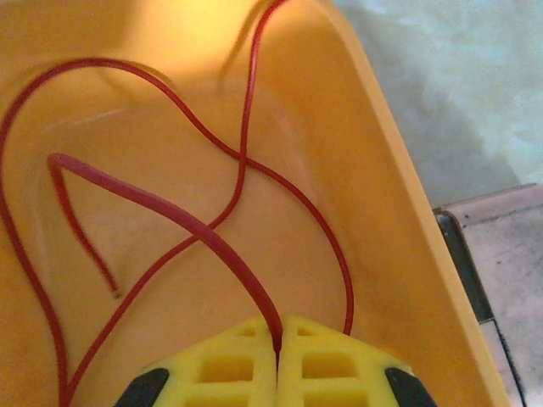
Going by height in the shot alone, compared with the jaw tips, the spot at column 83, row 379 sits lower.
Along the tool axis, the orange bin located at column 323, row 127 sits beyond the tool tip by 7.6 centimeters.
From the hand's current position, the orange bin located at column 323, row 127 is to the right.
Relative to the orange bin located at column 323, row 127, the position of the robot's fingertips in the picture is lower.
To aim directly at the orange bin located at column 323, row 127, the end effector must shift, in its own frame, up.
